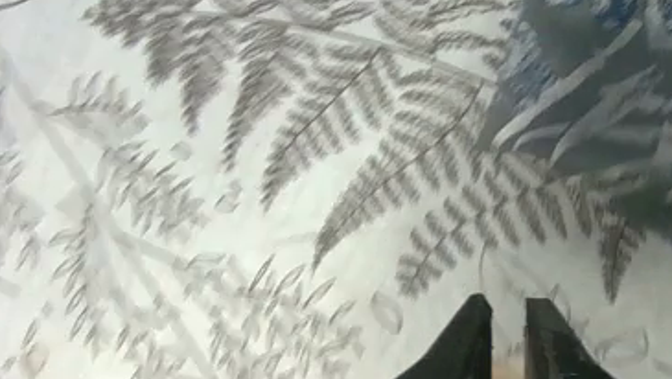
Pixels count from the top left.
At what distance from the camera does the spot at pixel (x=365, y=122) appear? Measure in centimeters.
It's roughly 17.7 centimeters from the lens.
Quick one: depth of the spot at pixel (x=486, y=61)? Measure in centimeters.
It's 16.3 centimeters away.
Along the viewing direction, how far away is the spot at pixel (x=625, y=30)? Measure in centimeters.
Its depth is about 11.8 centimeters.
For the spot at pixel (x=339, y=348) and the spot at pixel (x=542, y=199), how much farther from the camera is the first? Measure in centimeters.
About 2.5 centimeters.
